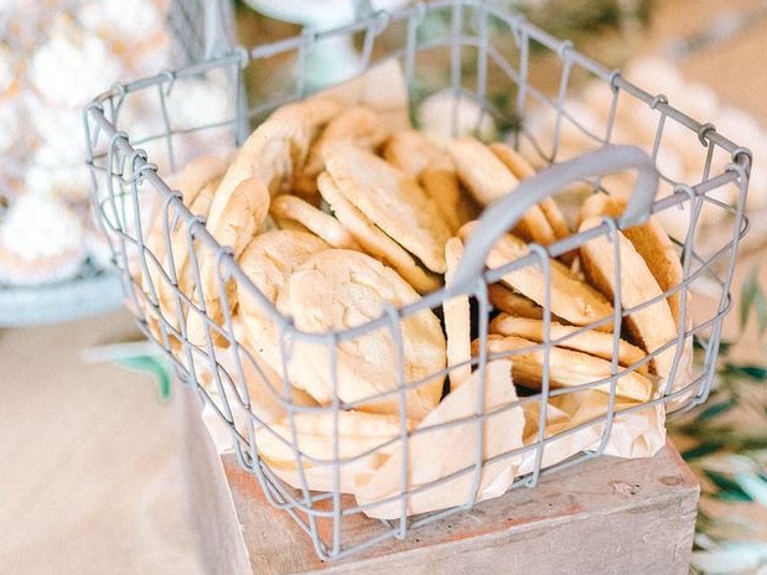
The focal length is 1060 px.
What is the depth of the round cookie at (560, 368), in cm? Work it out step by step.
Opposite edges: (488, 351), (652, 391)
Physical size ≈ 6.8 cm
Size in the image = √((652 - 488)² + (391 - 351)²) = 169 px
Distance from the camera = focal length × physical size / size in the image = 1060 × 6.8 / 169 = 42.7 cm
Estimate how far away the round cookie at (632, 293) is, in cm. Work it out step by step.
Opposite edges: (585, 242), (673, 367)
Physical size ≈ 6.3 cm
Size in the image = √((673 - 585)² + (367 - 242)²) = 153 px
Distance from the camera = focal length × physical size / size in the image = 1060 × 6.3 / 153 = 43.6 cm
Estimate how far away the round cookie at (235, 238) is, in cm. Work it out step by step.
Opposite edges: (253, 176), (197, 344)
Physical size ≈ 7.4 cm
Size in the image = √((253 - 197)² + (344 - 176)²) = 177 px
Distance from the camera = focal length × physical size / size in the image = 1060 × 7.4 / 177 = 44.3 cm
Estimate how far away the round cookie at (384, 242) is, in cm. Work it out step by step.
Opposite edges: (316, 183), (431, 291)
Physical size ≈ 6.9 cm
Size in the image = √((431 - 316)² + (291 - 183)²) = 158 px
Distance from the camera = focal length × physical size / size in the image = 1060 × 6.9 / 158 = 46.3 cm
